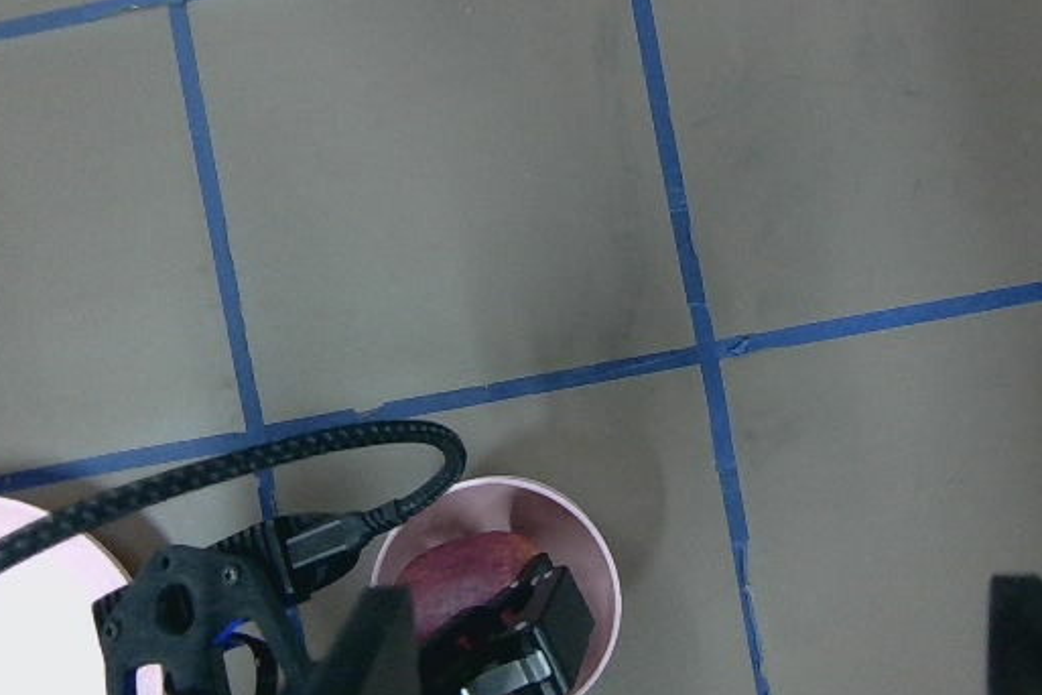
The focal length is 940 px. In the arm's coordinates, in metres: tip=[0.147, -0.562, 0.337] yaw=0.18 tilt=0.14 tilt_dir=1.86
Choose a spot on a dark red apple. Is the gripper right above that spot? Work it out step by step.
Dark red apple: at (456, 576)
Going straight down, the gripper lands at: (665, 396)
Offset right in the picture ≈ -0.098 m
Offset up in the picture ≈ -0.074 m
Picture right, in the arm's axes = (cos(yaw), sin(yaw)) = (cos(0.18), sin(0.18)) = (0.984, 0.179)
Picture up, in the arm's axes = (-sin(yaw), cos(yaw)) = (-0.179, 0.984)
Move = offset right × picture right + offset up × picture up = -0.098 × (0.984, 0.179) + (-0.074) × (-0.179, 0.984) = (-0.083, -0.090) m
Target = tip + move = (0.147, -0.562) + (-0.083, -0.090) = (0.064, -0.652) m
Distance to move = √((-0.083)² + (-0.090)²) = 0.122 m
Lined up (within 0.02 m)? 0.122 ≥ 0.02, so no
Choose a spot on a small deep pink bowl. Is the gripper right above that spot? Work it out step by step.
Small deep pink bowl: at (480, 504)
Going straight down, the gripper lands at: (665, 396)
Offset right in the picture ≈ -0.095 m
Offset up in the picture ≈ -0.051 m
Picture right, in the arm's axes = (cos(yaw), sin(yaw)) = (cos(0.18), sin(0.18)) = (0.984, 0.179)
Picture up, in the arm's axes = (-sin(yaw), cos(yaw)) = (-0.179, 0.984)
Move = offset right × picture right + offset up × picture up = -0.095 × (0.984, 0.179) + (-0.051) × (-0.179, 0.984) = (-0.084, -0.067) m
Target = tip + move = (0.147, -0.562) + (-0.084, -0.067) = (0.063, -0.629) m
Distance to move = √((-0.084)² + (-0.067)²) = 0.107 m
Lined up (within 0.02 m)? 0.107 ≥ 0.02, so no
